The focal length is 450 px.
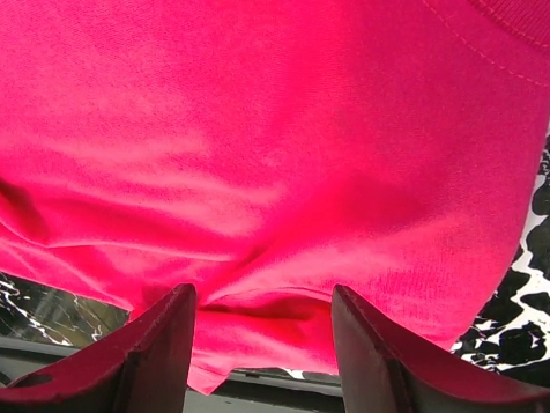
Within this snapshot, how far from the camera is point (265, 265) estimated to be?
0.192m

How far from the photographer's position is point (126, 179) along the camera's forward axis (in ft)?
0.651

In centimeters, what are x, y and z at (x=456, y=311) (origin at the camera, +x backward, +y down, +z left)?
(-16.6, 3.9, -6.7)

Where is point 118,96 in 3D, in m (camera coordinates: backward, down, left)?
(-0.170, -0.041, 0.059)

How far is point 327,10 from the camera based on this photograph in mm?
128

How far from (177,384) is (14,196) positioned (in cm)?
15.9

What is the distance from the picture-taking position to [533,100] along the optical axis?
0.121m

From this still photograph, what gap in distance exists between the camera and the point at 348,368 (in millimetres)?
119

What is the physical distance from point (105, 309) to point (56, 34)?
0.194 m

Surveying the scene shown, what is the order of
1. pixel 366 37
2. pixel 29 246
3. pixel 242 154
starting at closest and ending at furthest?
pixel 366 37, pixel 242 154, pixel 29 246

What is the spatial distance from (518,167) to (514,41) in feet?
0.121

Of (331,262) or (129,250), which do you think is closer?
(331,262)

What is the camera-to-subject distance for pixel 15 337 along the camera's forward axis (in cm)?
39.4

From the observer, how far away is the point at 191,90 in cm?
15.9

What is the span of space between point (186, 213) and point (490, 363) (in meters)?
0.161

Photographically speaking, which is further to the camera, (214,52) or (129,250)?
(129,250)

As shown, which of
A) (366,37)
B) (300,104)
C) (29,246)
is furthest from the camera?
(29,246)

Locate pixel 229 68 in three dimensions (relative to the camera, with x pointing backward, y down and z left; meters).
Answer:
(-0.149, -0.044, 0.015)

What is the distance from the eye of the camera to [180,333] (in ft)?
0.403

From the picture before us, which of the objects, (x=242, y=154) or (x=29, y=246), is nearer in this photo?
(x=242, y=154)

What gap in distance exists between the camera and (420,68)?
0.425 feet

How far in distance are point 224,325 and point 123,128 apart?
0.105 m

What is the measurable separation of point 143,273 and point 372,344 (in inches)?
7.02
